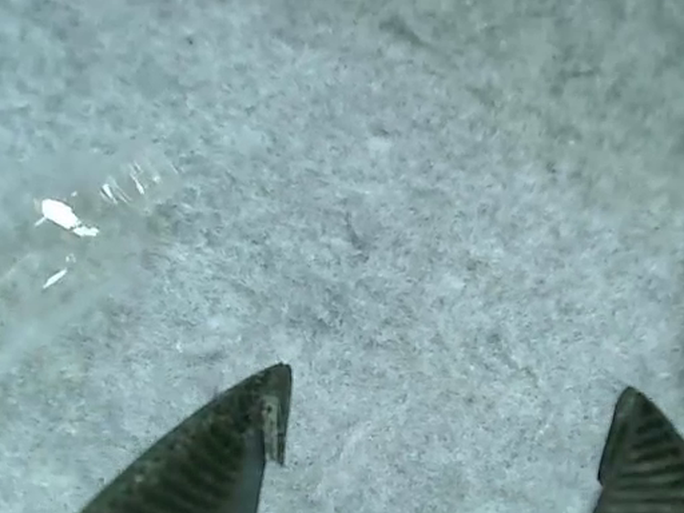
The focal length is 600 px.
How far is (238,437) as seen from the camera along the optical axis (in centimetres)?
10.0

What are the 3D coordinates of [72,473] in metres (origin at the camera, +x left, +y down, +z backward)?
(0.093, 0.075, -0.207)

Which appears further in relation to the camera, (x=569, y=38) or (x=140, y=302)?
(x=140, y=302)

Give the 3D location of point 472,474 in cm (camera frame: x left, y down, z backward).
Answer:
(-4.4, 7.3, -20.0)

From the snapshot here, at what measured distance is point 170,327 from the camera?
0.642 feet

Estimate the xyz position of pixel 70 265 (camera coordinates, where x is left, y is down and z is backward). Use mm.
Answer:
(87, 3, -193)

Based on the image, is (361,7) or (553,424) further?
(553,424)

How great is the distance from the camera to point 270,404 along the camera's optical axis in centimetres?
10.7

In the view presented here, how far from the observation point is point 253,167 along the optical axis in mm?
184

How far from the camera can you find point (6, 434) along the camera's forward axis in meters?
0.206

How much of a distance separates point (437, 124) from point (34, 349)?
14.9 cm

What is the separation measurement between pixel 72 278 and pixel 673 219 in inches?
7.37

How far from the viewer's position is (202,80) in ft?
0.592

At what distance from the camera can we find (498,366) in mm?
193

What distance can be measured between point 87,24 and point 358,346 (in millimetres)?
126

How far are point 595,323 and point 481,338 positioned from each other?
0.035m

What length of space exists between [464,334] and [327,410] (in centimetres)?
5.1

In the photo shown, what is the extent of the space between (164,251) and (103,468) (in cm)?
8.0

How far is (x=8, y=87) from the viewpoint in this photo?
7.23 inches

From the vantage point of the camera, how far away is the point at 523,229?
0.604 ft
